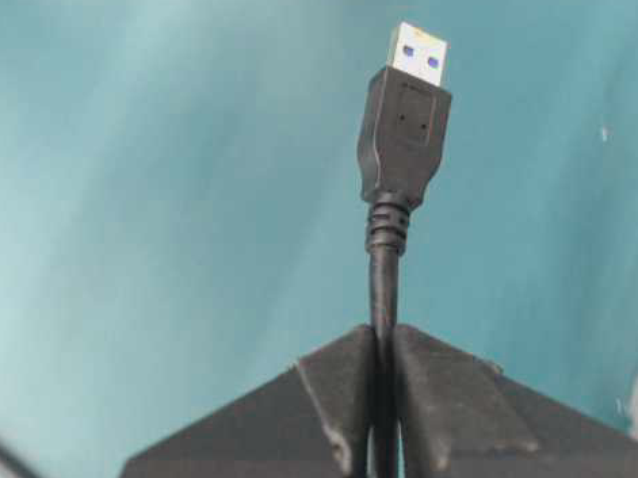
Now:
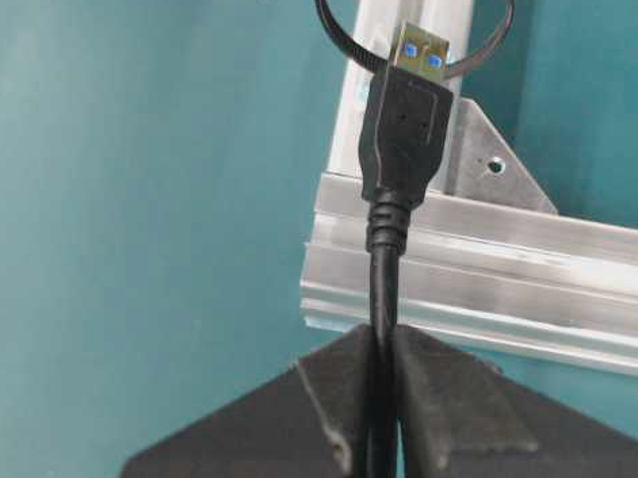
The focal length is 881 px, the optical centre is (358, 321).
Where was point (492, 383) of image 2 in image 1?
on the gripper
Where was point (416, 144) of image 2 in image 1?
moved
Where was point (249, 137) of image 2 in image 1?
[571, 289]
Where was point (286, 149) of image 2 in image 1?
[609, 307]
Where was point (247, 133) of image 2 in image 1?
[569, 285]
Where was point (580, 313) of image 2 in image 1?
out of view
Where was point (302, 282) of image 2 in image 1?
out of view
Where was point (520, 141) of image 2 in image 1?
out of view
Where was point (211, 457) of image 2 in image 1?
on the gripper
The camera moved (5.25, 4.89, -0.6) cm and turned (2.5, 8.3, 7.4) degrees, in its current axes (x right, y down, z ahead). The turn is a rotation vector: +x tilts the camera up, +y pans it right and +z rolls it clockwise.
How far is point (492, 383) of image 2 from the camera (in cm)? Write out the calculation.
Match in image 1: it moves with the camera, so can't triangulate
Estimated depth ≈ 11.8 cm
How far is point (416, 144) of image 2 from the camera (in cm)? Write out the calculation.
Match in image 1: it moved, so can't triangulate
Estimated depth ≈ 15.1 cm
